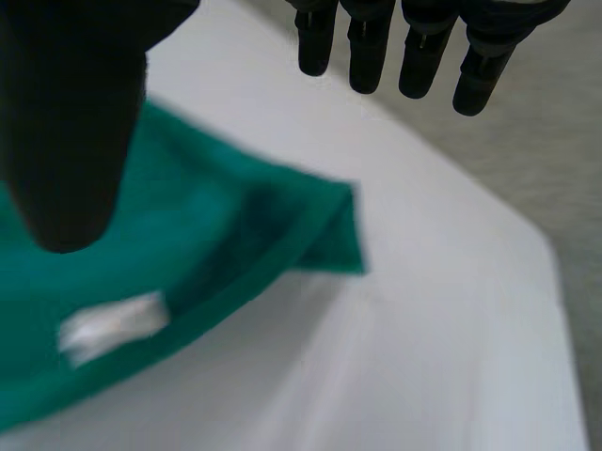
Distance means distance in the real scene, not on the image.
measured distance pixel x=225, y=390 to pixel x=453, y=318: 24 cm
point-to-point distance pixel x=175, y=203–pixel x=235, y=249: 6 cm
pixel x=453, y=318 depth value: 36 cm
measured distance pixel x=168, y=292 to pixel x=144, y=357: 4 cm
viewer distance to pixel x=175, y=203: 29 cm
